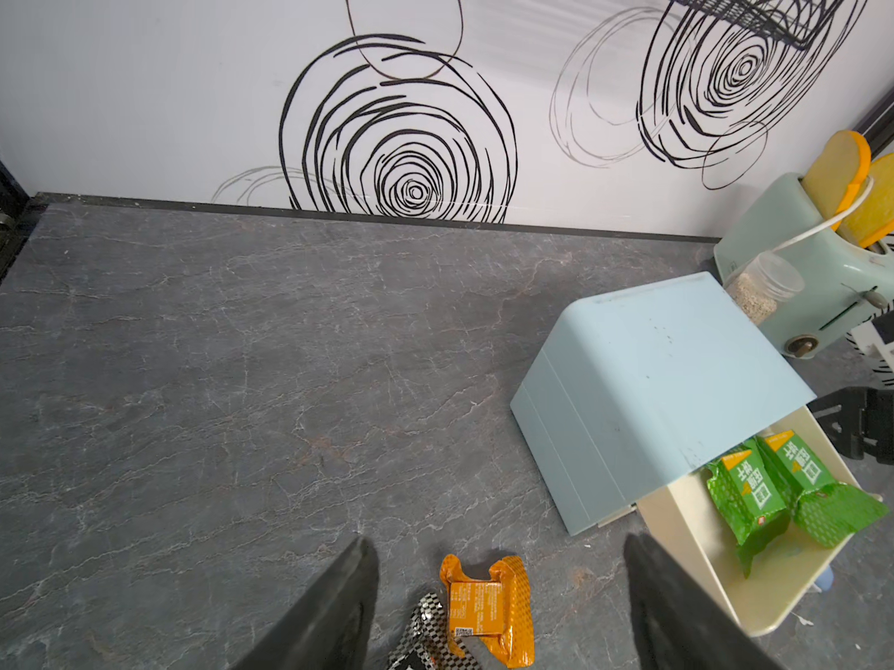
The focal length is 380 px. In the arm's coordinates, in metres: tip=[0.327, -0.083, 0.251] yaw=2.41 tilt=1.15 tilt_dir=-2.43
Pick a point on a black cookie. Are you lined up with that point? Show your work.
Black cookie: at (419, 632)
Spot straight below the gripper: (413, 617)
Error right in the picture ≈ 0.005 m
Error up in the picture ≈ -0.009 m
Picture right, in the arm's axes = (cos(yaw), sin(yaw)) = (cos(2.41), sin(2.41)) = (-0.744, 0.668)
Picture up, in the arm's axes = (-sin(yaw), cos(yaw)) = (-0.668, -0.744)
Move = error right × picture right + error up × picture up = 0.005 × (-0.744, 0.668) + (-0.009) × (-0.668, -0.744) = (0.002, 0.010) m
Target = tip + move = (0.327, -0.083) + (0.002, 0.010) = (0.329, -0.073) m
Distance to move = √(0.002² + 0.010²) = 0.010 m
Lined up (within 0.02 m)? 0.010 < 0.02, so yes
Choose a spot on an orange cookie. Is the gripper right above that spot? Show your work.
Orange cookie: at (489, 609)
Spot straight below the gripper: (413, 617)
Error right in the picture ≈ 0.055 m
Error up in the picture ≈ 0.004 m
Picture right, in the arm's axes = (cos(yaw), sin(yaw)) = (cos(2.41), sin(2.41)) = (-0.744, 0.668)
Picture up, in the arm's axes = (-sin(yaw), cos(yaw)) = (-0.668, -0.744)
Move = error right × picture right + error up × picture up = 0.055 × (-0.744, 0.668) + 0.004 × (-0.668, -0.744) = (-0.044, 0.034) m
Target = tip + move = (0.327, -0.083) + (-0.044, 0.034) = (0.283, -0.049) m
Distance to move = √((-0.044)² + 0.034²) = 0.056 m
Lined up (within 0.02 m)? 0.056 ≥ 0.02, so no
